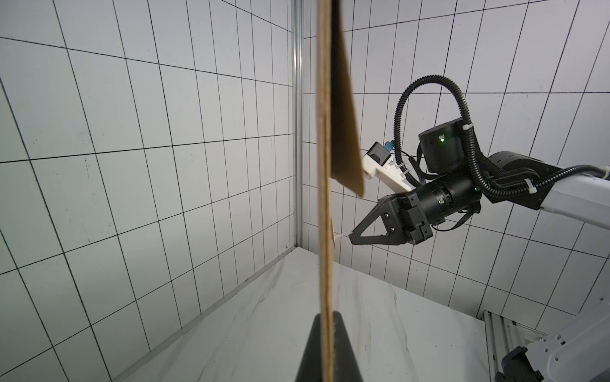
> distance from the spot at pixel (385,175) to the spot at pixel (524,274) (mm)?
594
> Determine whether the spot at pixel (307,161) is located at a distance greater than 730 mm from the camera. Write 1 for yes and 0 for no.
1
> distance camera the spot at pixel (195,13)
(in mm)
532
